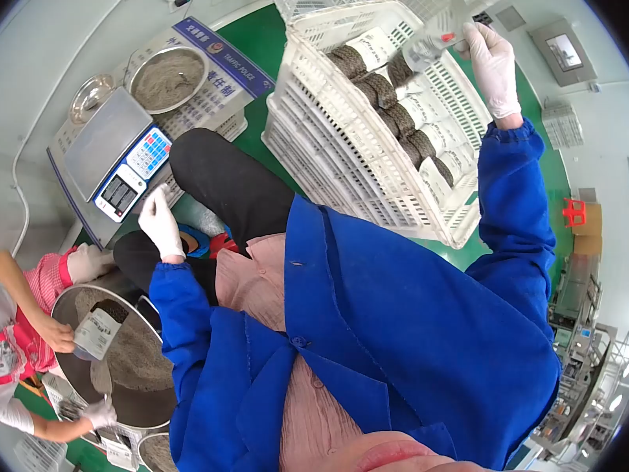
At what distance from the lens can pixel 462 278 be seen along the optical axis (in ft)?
0.812

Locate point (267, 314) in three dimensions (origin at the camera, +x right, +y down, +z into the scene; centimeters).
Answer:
(-7.6, 12.9, 37.4)

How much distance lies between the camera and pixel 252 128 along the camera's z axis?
39.32 inches

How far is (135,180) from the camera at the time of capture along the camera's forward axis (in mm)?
521

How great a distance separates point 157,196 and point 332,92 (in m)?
0.403

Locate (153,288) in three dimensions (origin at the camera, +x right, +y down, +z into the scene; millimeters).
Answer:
(-296, 97, 365)

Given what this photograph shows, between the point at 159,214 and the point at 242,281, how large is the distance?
8.58 inches

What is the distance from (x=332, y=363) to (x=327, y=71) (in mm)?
470

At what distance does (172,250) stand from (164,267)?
36mm

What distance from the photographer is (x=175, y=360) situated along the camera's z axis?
34.1 cm

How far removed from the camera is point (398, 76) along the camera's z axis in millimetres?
333

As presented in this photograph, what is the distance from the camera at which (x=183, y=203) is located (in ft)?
3.057

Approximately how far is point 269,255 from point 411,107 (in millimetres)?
603

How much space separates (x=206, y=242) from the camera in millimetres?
949

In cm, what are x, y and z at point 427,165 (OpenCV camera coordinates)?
(33.2, -20.4, 62.6)

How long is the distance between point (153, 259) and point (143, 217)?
5.81 inches

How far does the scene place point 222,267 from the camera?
1.616 ft

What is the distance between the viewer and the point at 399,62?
315 millimetres
